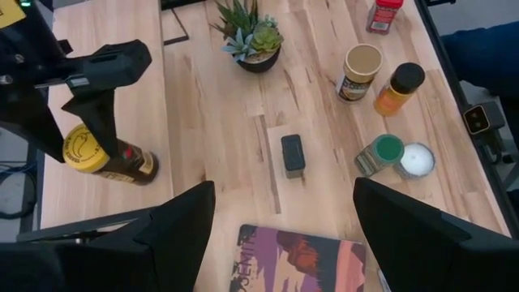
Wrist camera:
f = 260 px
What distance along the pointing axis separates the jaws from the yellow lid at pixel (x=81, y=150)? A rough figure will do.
14 cm
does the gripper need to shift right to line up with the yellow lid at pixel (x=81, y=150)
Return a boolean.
false
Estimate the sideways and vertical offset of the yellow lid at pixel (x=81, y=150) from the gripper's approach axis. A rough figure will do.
left: 19 cm and down: 3 cm
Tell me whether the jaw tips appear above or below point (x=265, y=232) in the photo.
above
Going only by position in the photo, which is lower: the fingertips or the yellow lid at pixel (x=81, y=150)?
the fingertips
